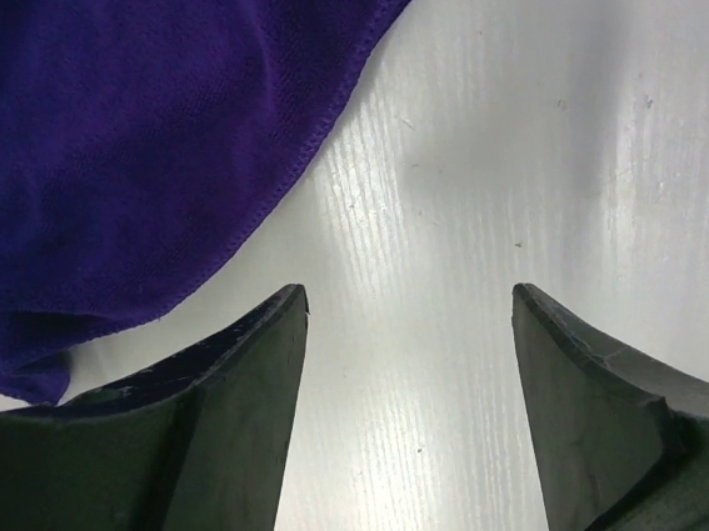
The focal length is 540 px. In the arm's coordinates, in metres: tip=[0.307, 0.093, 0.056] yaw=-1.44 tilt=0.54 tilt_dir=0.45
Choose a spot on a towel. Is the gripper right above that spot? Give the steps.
Towel: at (124, 131)
Going straight down, the gripper lands at: (435, 230)
Gap right in the image ≈ -0.116 m
Gap up in the image ≈ 0.033 m
Image right, in the arm's axes = (cos(yaw), sin(yaw)) = (cos(-1.44), sin(-1.44)) = (0.130, -0.991)
Image up, in the arm's axes = (-sin(yaw), cos(yaw)) = (0.991, 0.130)
Move = gap right × image right + gap up × image up = -0.116 × (0.130, -0.991) + 0.033 × (0.991, 0.130) = (0.018, 0.119) m
New position = tip + move = (0.307, 0.093) + (0.018, 0.119) = (0.325, 0.212) m
Length of the move = √(0.018² + 0.119²) = 0.120 m
Lined up (within 0.02 m)? 0.120 ≥ 0.02, so no
